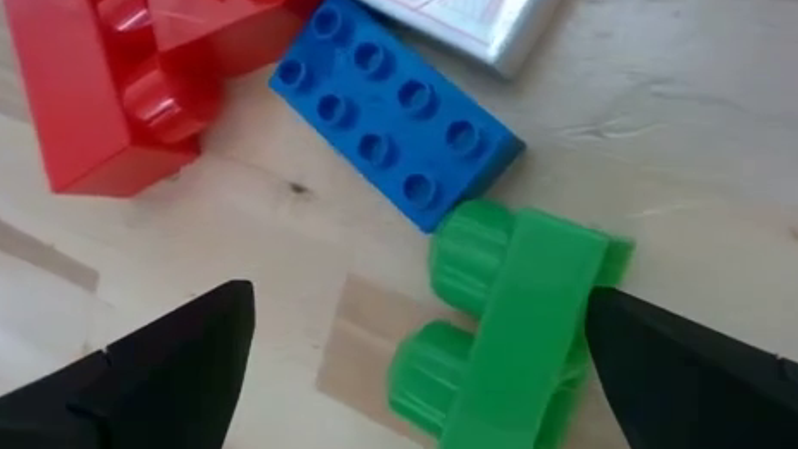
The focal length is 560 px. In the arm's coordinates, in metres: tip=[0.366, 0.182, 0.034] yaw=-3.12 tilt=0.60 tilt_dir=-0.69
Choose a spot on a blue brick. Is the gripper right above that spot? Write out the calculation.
Blue brick: pixel (394, 105)
Where the gripper would land: (457, 294)
Offset right in the picture ≈ -0.017 m
Offset up in the picture ≈ 0.045 m
Picture right, in the arm's axes = (cos(yaw), sin(yaw)) = (cos(-3.12), sin(-3.12)) = (-1.000, -0.022)
Picture up, in the arm's axes = (-sin(yaw), cos(yaw)) = (0.022, -1.000)
Move = offset right * picture right + offset up * picture up = -0.017 * (-1.000, -0.022) + 0.045 * (0.022, -1.000) = (0.018, -0.045) m
Goal = tip + move = (0.366, 0.182) + (0.018, -0.045) = (0.384, 0.137) m
Length of the move = sqrt(0.018^2 + (-0.045)^2) = 0.048 m
Lined up (within 0.02 m)? 0.048 >= 0.02, so no
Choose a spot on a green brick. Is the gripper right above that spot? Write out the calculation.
Green brick: pixel (513, 350)
Where the gripper would land: (457, 294)
Offset right in the picture ≈ 0.014 m
Offset up in the picture ≈ -0.010 m
Picture right, in the arm's axes = (cos(yaw), sin(yaw)) = (cos(-3.12), sin(-3.12)) = (-1.000, -0.022)
Picture up, in the arm's axes = (-sin(yaw), cos(yaw)) = (0.022, -1.000)
Move = offset right * picture right + offset up * picture up = 0.014 * (-1.000, -0.022) + (-0.010) * (0.022, -1.000) = (-0.014, 0.010) m
Goal = tip + move = (0.366, 0.182) + (-0.014, 0.010) = (0.352, 0.192) m
Length of the move = sqrt((-0.014)^2 + 0.010^2) = 0.017 m
Lined up (within 0.02 m)? 0.017 < 0.02, so yes
